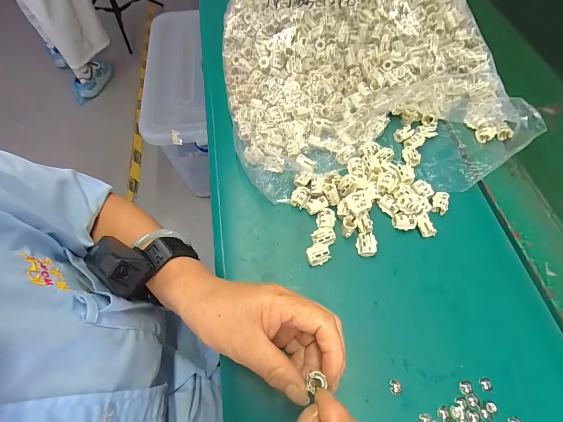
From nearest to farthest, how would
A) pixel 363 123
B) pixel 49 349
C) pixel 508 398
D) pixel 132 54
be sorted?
pixel 49 349 < pixel 508 398 < pixel 363 123 < pixel 132 54

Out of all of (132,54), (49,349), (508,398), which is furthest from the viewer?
(132,54)

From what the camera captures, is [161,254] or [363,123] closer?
[161,254]

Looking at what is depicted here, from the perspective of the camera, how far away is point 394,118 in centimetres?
38.7

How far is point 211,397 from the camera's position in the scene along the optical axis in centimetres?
37.9

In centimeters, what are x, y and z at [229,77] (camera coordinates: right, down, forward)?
(-7.0, -17.8, 40.2)

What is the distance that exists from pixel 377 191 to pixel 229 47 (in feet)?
0.958

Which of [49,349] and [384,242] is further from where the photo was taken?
[384,242]

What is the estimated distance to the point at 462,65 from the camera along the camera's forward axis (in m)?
0.390

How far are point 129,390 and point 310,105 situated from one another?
0.338m

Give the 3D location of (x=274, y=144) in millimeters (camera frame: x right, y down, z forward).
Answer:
(-8, -78, 350)

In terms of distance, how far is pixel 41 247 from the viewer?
23.9 centimetres

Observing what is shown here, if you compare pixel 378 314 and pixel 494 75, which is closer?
pixel 378 314

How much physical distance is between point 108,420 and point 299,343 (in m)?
0.143

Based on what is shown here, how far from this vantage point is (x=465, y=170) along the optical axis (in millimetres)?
348

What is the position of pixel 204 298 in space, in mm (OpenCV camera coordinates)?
(-59, 67, 231)

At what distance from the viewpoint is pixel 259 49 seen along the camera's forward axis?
392 mm

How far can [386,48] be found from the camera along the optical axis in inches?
15.79

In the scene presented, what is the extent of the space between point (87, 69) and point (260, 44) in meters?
1.470

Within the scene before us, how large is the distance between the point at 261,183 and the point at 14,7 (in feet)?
6.300

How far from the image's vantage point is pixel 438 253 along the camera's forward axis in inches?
12.27

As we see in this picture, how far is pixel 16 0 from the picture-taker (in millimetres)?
1418

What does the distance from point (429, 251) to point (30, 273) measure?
1.117ft
